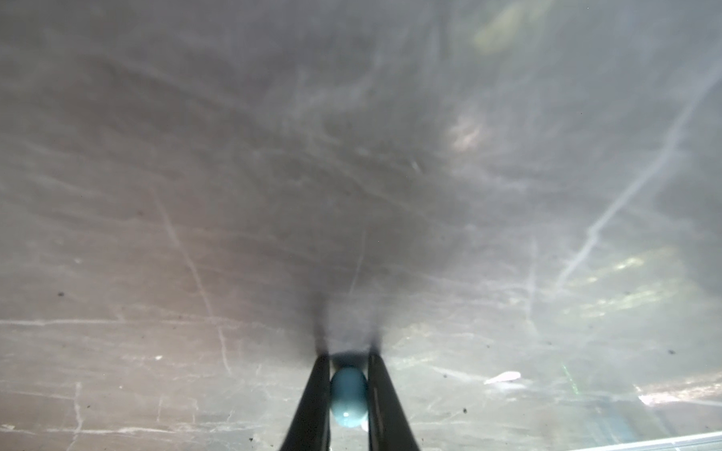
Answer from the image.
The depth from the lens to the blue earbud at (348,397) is 0.089 m.
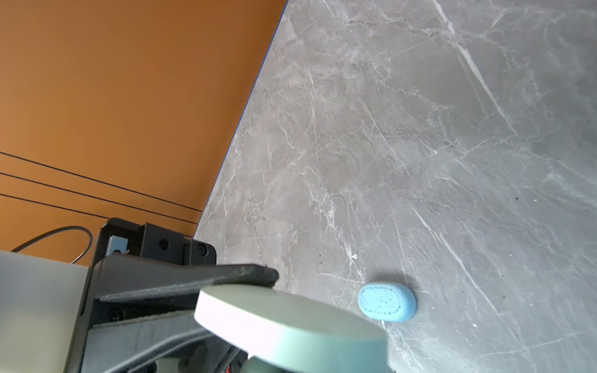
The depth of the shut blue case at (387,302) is 0.327 m.
